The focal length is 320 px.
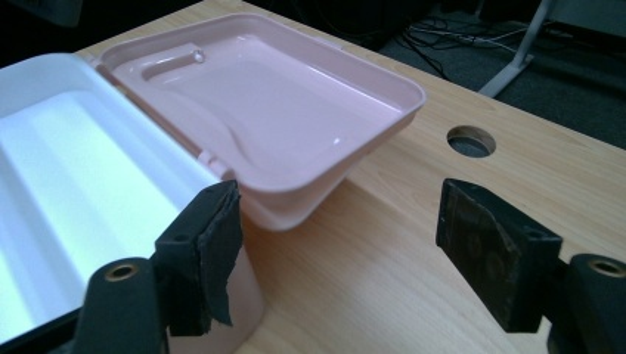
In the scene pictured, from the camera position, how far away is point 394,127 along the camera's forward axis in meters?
0.220

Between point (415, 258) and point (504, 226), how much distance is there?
0.198m

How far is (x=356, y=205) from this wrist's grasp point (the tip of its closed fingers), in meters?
0.184

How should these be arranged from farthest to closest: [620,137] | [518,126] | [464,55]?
[464,55]
[620,137]
[518,126]

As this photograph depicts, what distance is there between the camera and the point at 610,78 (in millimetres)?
1435

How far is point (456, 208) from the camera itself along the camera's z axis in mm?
89

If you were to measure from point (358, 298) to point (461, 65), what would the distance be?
1.646m

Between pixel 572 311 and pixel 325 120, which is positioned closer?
pixel 572 311

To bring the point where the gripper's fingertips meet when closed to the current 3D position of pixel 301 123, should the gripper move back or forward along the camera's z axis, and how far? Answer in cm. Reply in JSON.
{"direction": "forward", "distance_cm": 12.9}

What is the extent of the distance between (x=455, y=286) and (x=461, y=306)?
0.047ft

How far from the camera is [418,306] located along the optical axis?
0.234 m

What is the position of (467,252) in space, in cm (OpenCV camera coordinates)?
(4.1, 2.0, 8.5)

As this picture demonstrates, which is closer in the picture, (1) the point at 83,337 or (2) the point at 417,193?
(1) the point at 83,337

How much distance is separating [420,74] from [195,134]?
0.325 m

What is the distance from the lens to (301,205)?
7.17 inches

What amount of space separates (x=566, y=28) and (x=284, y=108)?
6.737 feet

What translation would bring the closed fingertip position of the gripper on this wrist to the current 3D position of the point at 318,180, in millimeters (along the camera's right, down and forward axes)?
(-6, -4, 65)

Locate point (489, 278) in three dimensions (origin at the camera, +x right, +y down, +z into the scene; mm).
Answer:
(42, 24, 76)

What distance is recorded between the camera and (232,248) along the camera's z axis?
0.278ft

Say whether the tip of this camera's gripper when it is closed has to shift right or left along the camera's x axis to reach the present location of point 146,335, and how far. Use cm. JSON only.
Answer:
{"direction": "left", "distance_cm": 3.4}

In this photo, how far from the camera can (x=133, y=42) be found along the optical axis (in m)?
0.266

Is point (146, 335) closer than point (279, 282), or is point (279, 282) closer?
point (146, 335)

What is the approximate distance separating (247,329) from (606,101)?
1759 mm

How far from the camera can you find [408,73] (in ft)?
1.393

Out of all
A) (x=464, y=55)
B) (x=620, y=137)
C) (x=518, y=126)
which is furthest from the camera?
(x=464, y=55)

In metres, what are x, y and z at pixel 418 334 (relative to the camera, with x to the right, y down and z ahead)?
(0.074, 0.109, 0.221)

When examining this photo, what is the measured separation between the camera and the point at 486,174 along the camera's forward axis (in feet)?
1.014
